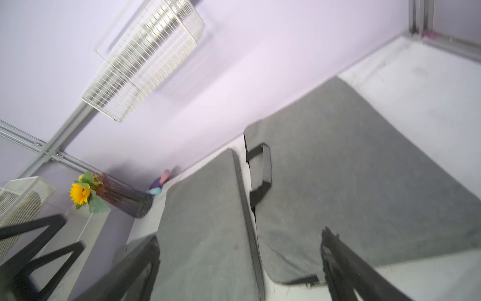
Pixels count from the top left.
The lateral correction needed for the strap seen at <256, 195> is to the right.
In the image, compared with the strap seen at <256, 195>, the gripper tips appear lower.
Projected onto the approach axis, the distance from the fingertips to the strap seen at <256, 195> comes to 0.25 m.
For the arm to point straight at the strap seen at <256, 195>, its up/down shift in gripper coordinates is 0.18 m down.
